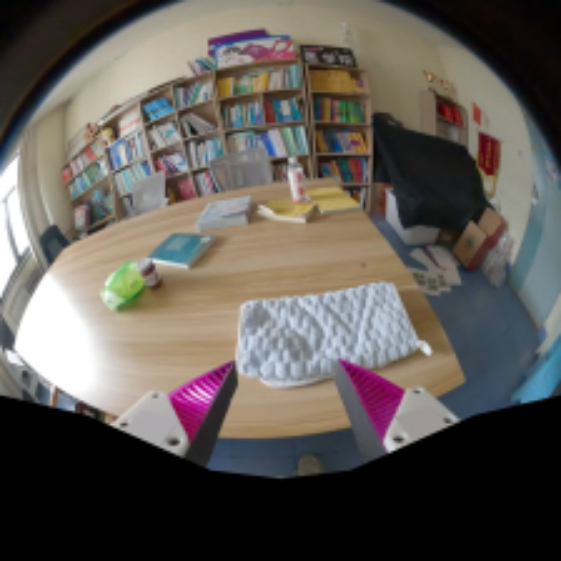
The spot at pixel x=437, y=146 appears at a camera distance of 149.0cm.
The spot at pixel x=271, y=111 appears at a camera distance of 156.4cm.
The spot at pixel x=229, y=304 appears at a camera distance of 53.3cm.
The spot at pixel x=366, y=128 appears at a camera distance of 165.6cm.
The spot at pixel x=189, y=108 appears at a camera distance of 144.5cm.
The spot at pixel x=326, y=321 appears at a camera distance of 42.3cm.
